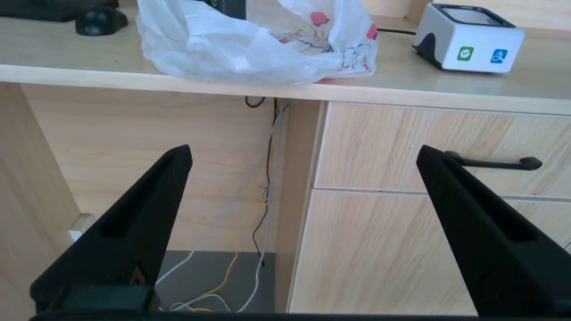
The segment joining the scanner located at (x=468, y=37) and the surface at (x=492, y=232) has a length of 15.1 inches.
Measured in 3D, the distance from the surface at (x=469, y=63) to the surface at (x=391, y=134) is 5.8 inches.
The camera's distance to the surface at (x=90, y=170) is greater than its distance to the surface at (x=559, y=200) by 20.7 inches.
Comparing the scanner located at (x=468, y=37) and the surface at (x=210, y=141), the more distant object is the surface at (x=210, y=141).
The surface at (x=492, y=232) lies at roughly 3.3 inches from the camera.
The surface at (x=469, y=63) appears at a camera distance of 15.1 inches.
